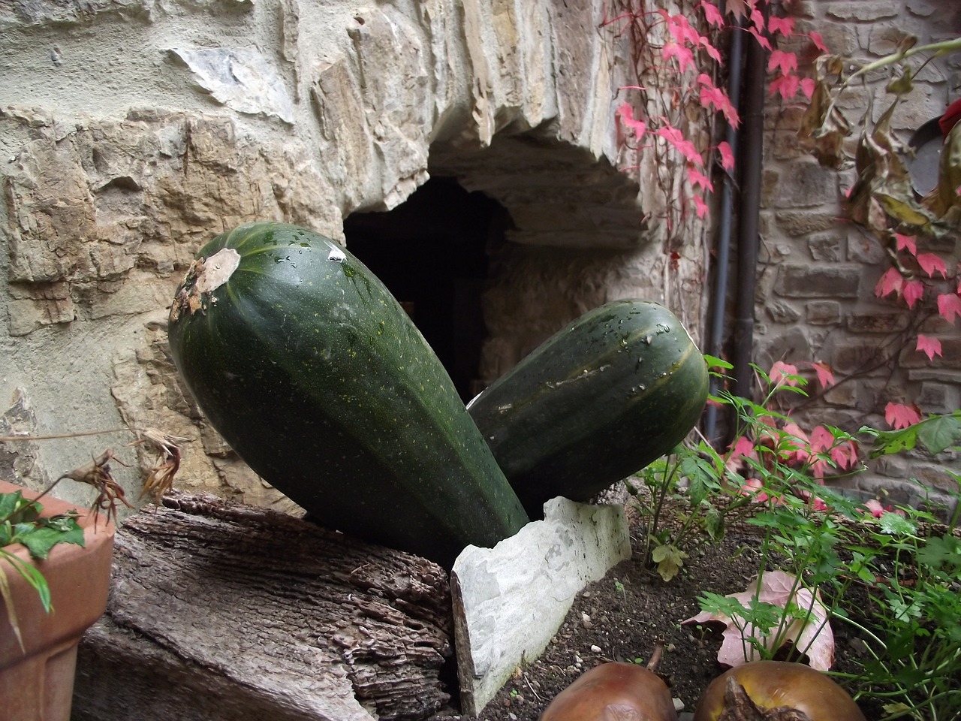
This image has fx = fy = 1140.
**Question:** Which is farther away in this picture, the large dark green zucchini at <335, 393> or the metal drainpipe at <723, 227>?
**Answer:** metal drainpipe

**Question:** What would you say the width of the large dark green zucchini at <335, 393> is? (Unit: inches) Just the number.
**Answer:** 8.8

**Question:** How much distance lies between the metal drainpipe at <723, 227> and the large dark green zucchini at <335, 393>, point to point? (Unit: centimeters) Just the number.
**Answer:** 142.6

